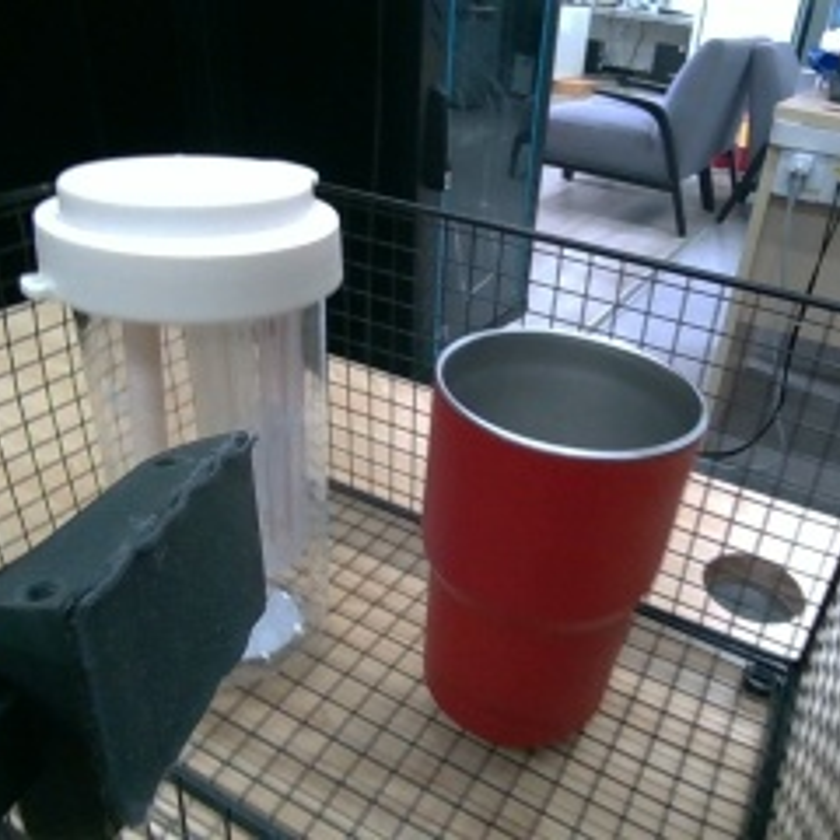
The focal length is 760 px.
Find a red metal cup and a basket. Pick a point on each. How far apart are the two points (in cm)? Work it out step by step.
Red metal cup: pixel (568, 421), depth: about 27.9 cm
Basket: pixel (757, 729), depth: about 29.9 cm
Difference in the image plane: about 14.3 cm
Depth difference = 29.9 - 27.9 = 2.0 cm
Total distance = sqrt(difference in the image plane^2 + depth difference^2) = sqrt(14.3^2 + 2.0^2) = 14.4 cm
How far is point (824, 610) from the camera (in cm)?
29.7
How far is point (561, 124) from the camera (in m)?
3.14
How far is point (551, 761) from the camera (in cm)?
27.9
